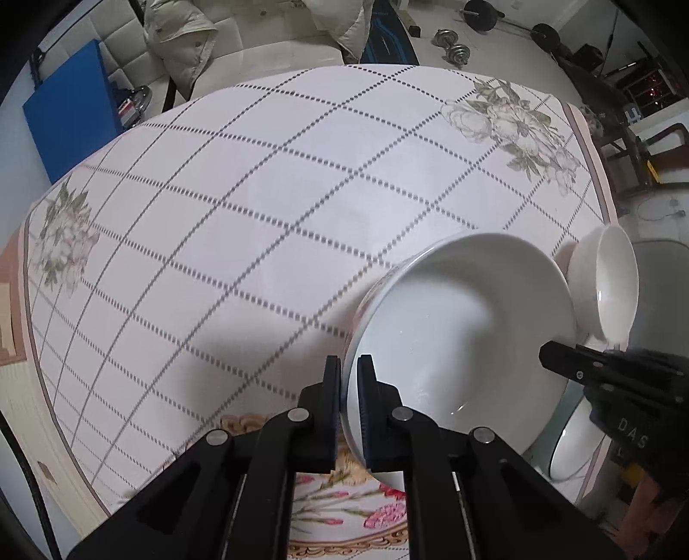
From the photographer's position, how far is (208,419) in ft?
0.588

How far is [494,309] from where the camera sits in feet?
0.556

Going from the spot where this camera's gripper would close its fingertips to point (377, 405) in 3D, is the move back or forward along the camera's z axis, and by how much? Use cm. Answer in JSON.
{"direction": "back", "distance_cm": 4.6}

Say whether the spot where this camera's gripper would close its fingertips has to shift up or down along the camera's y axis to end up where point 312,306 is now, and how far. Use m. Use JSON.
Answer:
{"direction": "up", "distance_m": 0.025}

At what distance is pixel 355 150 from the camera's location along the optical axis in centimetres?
18.4

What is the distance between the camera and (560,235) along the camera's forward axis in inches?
7.83

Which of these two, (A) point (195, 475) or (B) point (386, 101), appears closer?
(A) point (195, 475)

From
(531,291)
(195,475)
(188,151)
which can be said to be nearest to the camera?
(195,475)

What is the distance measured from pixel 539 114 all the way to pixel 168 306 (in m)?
0.436

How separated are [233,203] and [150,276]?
3.66 inches

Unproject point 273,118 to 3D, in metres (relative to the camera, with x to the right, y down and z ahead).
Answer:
(-0.061, -0.144, 0.179)

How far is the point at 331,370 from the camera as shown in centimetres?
10.5

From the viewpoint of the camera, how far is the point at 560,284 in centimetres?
12.2

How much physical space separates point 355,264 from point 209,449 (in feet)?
0.491

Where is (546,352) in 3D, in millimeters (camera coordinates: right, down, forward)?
(135, 40, 138)

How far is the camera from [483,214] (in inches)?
7.56

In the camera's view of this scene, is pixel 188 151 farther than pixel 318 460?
Yes

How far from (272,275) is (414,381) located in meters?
0.126

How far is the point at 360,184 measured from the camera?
7.27 inches

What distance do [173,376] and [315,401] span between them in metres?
0.162

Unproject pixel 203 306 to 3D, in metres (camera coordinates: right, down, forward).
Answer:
(-0.107, 0.011, 0.178)

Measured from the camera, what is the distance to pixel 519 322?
15.9 centimetres

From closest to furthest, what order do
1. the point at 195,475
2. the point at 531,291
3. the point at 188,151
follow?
the point at 195,475, the point at 531,291, the point at 188,151

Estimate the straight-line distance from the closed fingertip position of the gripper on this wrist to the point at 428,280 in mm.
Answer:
79

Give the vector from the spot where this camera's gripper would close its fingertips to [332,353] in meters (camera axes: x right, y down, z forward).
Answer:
(-0.010, 0.008, 0.054)

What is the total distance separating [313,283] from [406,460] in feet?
0.453

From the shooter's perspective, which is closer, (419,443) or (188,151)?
(419,443)
